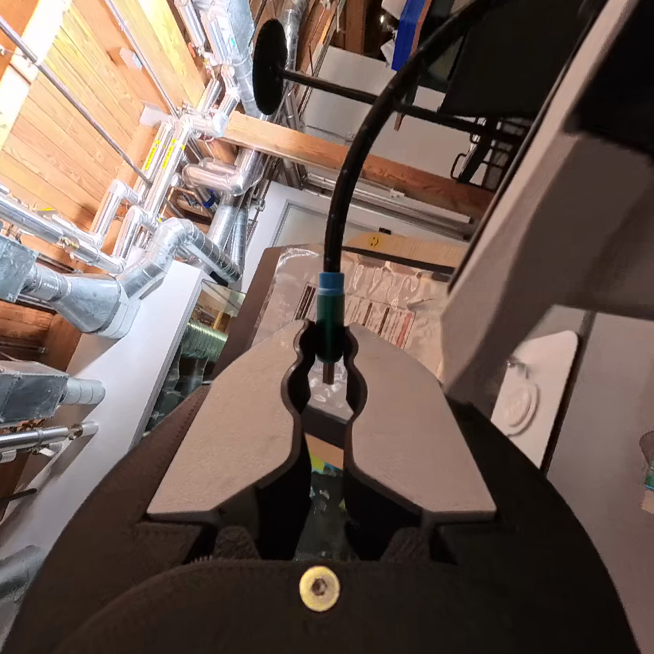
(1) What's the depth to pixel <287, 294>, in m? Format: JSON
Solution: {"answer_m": 0.553}
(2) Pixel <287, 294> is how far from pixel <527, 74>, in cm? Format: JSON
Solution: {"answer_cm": 83.5}
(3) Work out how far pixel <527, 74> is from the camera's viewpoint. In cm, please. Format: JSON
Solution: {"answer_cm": 86.4}
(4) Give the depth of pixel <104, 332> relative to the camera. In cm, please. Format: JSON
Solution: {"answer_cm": 266.3}
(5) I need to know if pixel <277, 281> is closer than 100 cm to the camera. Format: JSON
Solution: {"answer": true}
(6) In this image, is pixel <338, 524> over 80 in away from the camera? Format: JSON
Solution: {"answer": true}
